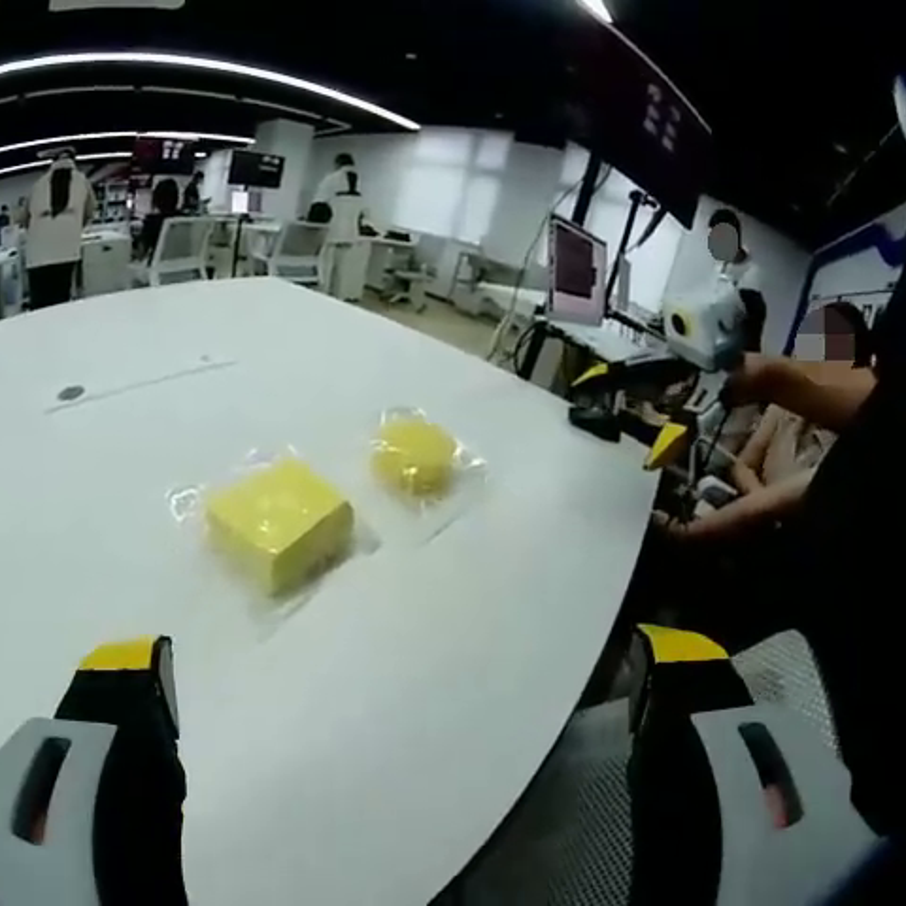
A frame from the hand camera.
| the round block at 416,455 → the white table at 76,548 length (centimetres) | 31.2 |
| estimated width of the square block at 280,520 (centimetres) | 9.5 |
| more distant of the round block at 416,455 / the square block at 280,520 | round block |
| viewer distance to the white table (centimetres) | 22.7 |
